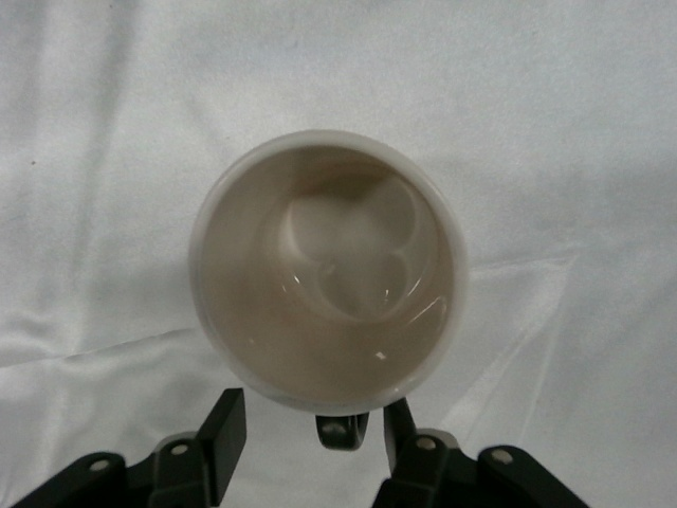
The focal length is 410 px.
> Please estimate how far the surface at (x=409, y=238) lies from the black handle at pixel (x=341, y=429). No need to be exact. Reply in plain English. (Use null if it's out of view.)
roughly 9 cm
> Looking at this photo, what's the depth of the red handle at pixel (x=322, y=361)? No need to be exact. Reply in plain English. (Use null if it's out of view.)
null
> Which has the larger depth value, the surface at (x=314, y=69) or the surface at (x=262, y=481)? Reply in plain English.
I'd go with the surface at (x=262, y=481).
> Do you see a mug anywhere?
yes
